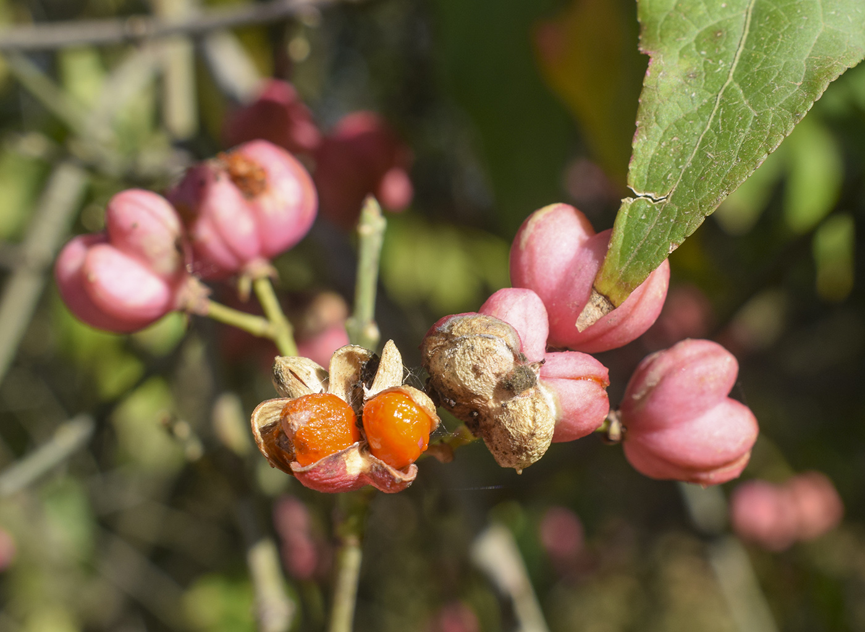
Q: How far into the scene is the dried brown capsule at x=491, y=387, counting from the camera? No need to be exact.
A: 9cm
